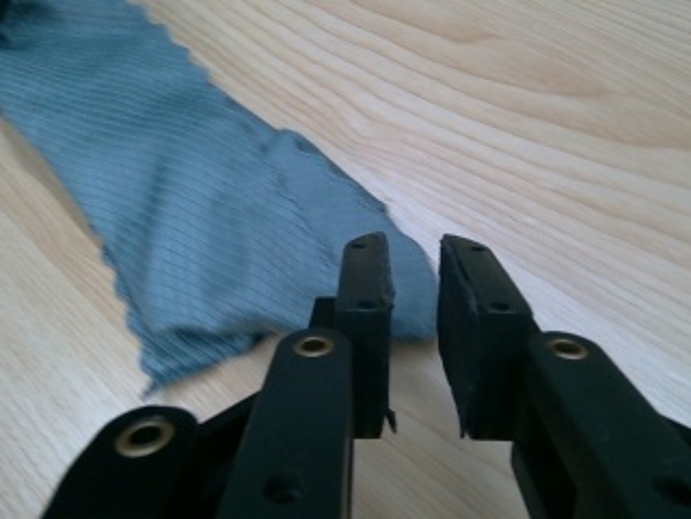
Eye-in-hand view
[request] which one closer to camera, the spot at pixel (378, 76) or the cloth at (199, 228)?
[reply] It's the cloth at (199, 228).
